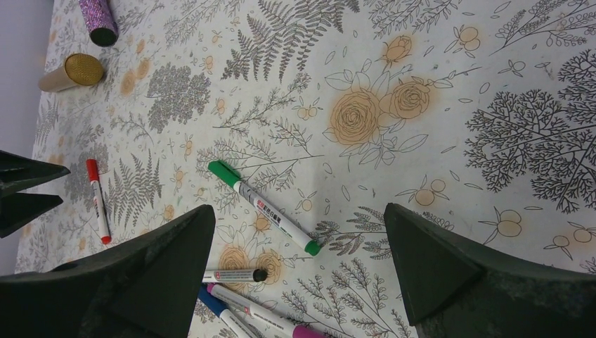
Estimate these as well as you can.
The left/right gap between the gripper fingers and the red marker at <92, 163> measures 0.316 m left.
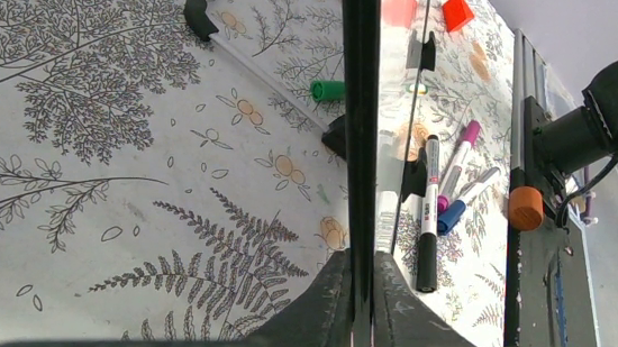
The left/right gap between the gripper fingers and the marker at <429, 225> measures 0.042 m right.
